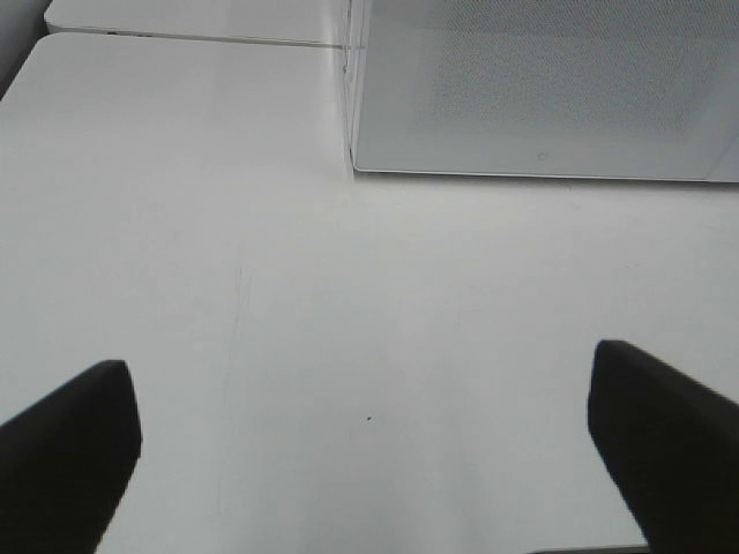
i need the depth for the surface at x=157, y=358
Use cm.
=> Approx. 33.7cm
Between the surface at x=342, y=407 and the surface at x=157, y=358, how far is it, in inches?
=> Approx. 4.5in
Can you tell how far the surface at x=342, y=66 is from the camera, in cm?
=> Approx. 57.3cm
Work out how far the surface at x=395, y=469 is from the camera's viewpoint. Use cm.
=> Approx. 30.1cm
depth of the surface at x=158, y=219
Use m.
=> Approx. 0.415m
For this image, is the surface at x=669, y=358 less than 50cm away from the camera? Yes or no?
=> Yes
